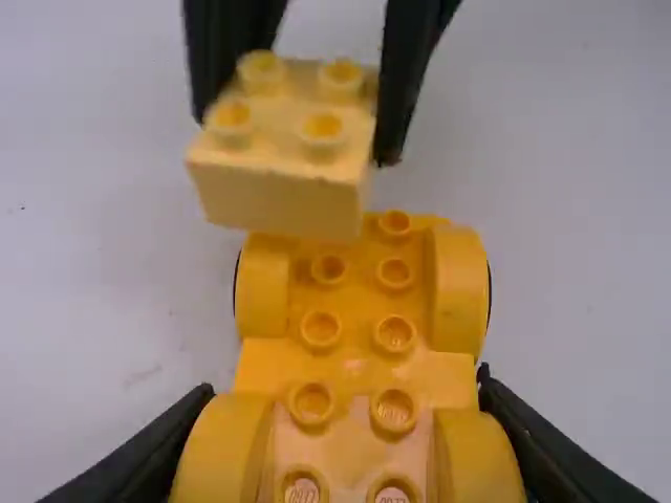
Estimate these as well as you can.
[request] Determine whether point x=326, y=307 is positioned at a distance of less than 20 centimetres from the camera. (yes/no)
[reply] yes
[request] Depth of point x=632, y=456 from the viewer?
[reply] About 9.5 centimetres.
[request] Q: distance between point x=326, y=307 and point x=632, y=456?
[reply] I get 8.0 centimetres.
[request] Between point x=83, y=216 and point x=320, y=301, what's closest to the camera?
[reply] Point x=320, y=301 is in front.
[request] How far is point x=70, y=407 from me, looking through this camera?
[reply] Close to 10.2 centimetres.
